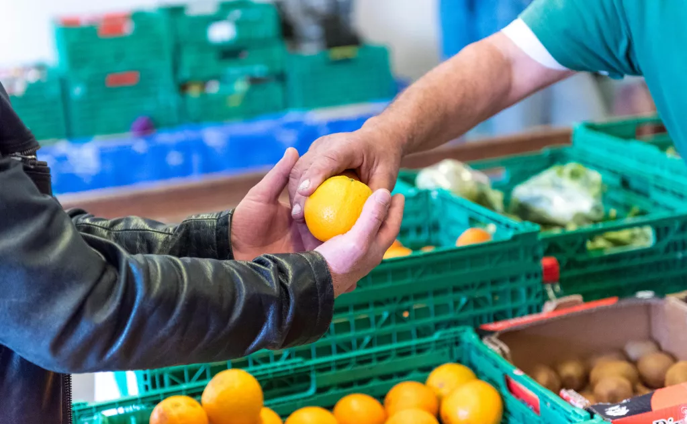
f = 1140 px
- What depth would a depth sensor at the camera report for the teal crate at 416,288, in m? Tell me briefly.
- Relative to the camera, the teal crate at 416,288 sits at a depth of 1.44 m.
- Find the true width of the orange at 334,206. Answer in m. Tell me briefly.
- Measured across, the orange at 334,206 comes to 0.08 m.
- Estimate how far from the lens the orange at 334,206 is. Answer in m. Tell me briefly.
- From the lens, the orange at 334,206 is about 1.26 m away.
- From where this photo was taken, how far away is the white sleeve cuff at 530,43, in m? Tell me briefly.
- Measured from the camera, the white sleeve cuff at 530,43 is 1.53 m away.
